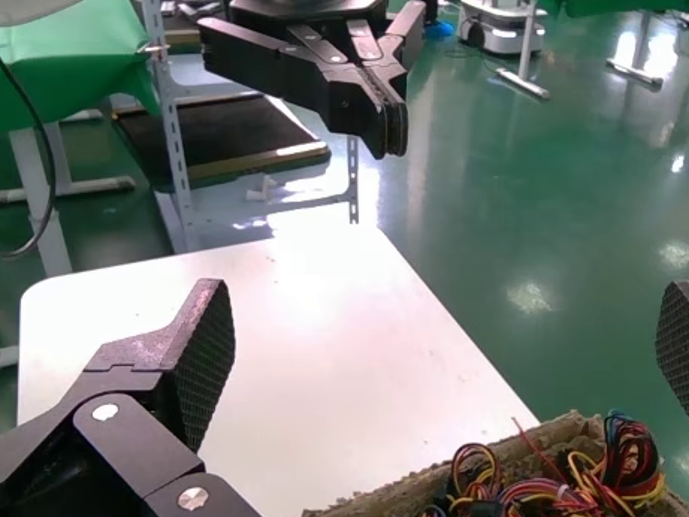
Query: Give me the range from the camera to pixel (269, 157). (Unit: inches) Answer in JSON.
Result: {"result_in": 68.2}
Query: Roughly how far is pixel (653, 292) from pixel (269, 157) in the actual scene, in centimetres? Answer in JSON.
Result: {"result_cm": 129.4}
